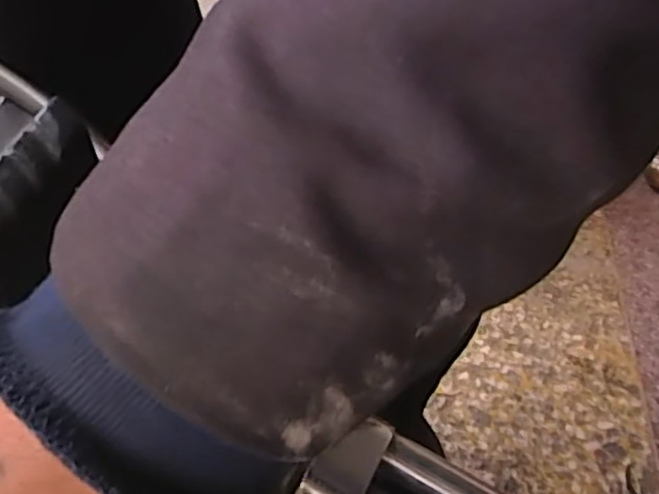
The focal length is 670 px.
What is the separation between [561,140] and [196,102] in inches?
2.68

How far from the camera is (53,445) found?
0.107m

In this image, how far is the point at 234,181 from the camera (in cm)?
11.6

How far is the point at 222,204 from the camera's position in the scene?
116mm

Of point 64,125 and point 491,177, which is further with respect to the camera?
point 64,125

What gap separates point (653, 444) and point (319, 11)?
0.704 metres

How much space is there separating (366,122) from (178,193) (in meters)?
0.035

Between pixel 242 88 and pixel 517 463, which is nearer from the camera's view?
pixel 242 88

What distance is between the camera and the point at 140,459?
11.2 centimetres

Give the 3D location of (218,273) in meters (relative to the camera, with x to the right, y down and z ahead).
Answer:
(-0.019, 0.005, 0.113)

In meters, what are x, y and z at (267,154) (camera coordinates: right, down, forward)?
(-0.011, -0.016, 0.116)

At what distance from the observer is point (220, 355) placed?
0.372 feet

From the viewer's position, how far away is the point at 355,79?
119 millimetres

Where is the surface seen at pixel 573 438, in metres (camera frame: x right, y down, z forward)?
(0.255, 0.200, 0.693)

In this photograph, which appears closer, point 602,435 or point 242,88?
point 242,88

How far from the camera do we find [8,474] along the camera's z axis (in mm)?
110

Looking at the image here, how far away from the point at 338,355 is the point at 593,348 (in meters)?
0.743

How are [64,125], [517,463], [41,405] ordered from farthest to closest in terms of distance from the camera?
[517,463]
[64,125]
[41,405]

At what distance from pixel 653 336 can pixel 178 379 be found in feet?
2.683

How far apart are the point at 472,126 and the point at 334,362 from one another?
0.048 meters

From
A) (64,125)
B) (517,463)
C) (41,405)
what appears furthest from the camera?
(517,463)

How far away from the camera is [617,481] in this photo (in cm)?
65.3

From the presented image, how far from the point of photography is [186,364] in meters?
0.112
